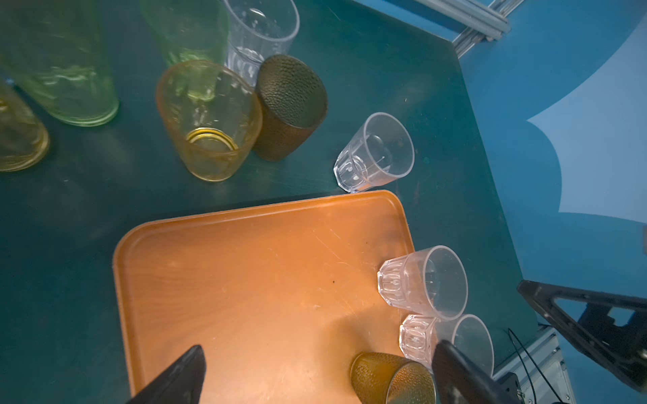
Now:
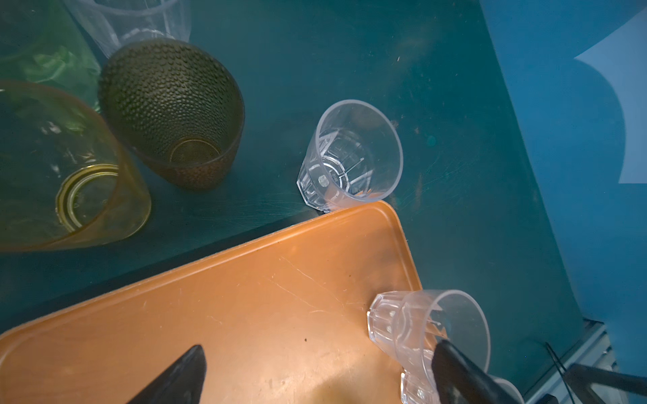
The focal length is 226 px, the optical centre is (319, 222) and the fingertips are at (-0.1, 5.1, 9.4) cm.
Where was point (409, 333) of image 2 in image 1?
[410, 278]
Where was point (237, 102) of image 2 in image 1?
[322, 100]
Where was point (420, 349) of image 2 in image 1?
[418, 291]
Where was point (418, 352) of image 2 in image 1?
[417, 293]
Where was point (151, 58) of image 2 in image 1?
[280, 65]
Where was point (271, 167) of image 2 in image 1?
[317, 155]
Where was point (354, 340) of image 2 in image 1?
[367, 291]
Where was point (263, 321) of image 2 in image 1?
[305, 261]
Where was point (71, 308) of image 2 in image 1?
[180, 218]
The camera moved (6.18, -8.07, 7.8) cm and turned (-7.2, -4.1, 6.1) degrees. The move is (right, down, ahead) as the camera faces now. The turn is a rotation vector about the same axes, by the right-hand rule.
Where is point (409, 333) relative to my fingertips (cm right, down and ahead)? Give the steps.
In image 1: (410, 278)
Lens distortion: small
With the camera's turn undone = (410, 278) rotated by (7.2, 4.1, -6.1) degrees = (431, 239)
Shift in y = 239 - 333 = -94 px
Pixels from centre = 239 - 222 = 17 px
Depth = (focal length * move down - pixels from centre * move ahead) / shift = (226 * (-8.07) - 17 * 7.8) / (-94) = (-1823.82 - 132.6) / (-94) = -1956.42 / (-94) = 20.8 cm
Right of the camera: about 8.3 cm
Down from the camera: about 9.4 cm
From the fingertips = (right, down, depth) - fingertips = (8.3, 9.4, 20.8) - (-0.1, 5.1, 9.4) = (8.4, 4.3, 11.4) cm
Between the fingers? no
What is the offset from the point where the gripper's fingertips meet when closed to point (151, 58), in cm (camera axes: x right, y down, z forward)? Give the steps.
In image 1: (280, 65)
Lens distortion: small
With the camera's turn undone = (280, 65) rotated by (7.2, 4.1, -6.1) degrees = (274, 26)
Shift in x = 274 - 151 = 123 px
Pixels from centre = 274 - 319 = -45 px
Depth = (focal length * move right - pixels from centre * move ahead) / shift = (226 * 6.18 - (-45) * 7.8) / 123 = (1396.68 - (-351)) / 123 = 1747.68 / 123 = 14.2 cm
Right of the camera: about -10.5 cm
Down from the camera: about -9.6 cm
From the fingertips = (right, down, depth) - fingertips = (-10.5, -9.6, 14.2) - (-0.1, 5.1, 9.4) = (-10.4, -14.7, 4.8) cm
Between the fingers? no
